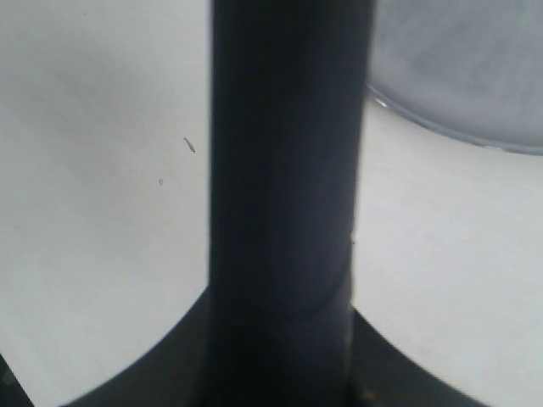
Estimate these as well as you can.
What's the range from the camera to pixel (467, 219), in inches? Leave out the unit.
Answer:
8.0
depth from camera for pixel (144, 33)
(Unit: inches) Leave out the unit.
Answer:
12.6
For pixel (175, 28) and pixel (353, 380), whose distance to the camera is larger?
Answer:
pixel (175, 28)
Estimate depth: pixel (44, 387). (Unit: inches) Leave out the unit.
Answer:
11.7
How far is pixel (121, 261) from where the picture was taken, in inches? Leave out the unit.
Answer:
11.4
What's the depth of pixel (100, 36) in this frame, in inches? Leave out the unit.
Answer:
13.3
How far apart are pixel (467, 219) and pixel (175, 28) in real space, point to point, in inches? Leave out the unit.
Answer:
9.2
